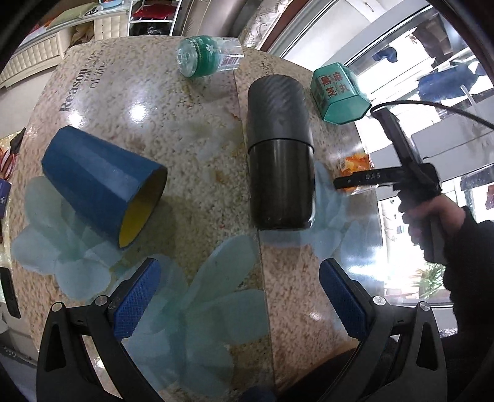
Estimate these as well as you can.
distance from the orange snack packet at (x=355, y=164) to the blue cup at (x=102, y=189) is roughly 31.4 centimetres
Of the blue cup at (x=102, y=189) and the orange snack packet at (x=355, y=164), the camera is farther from the orange snack packet.
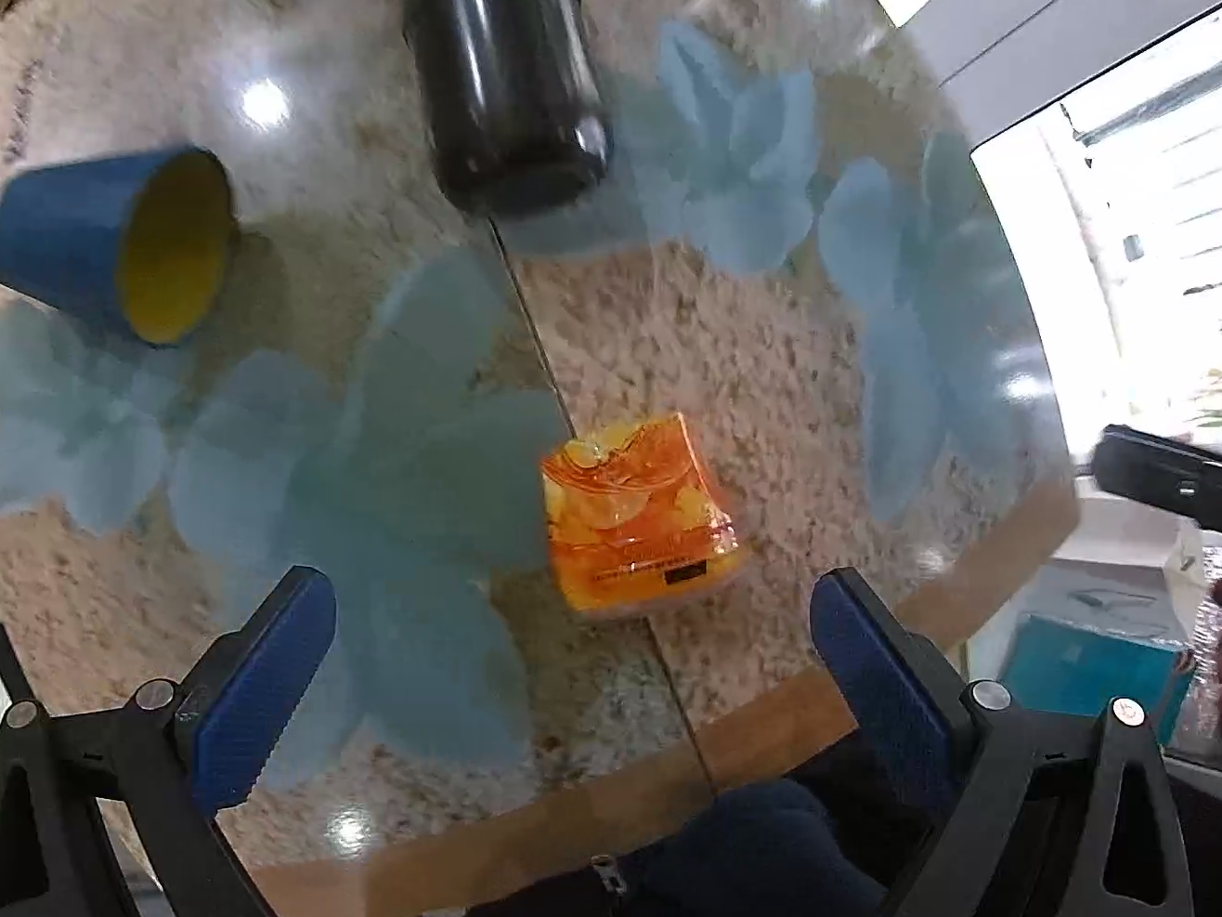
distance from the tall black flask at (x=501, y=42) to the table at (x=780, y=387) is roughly 18.0 centimetres
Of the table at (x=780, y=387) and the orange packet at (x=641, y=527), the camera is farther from the table.
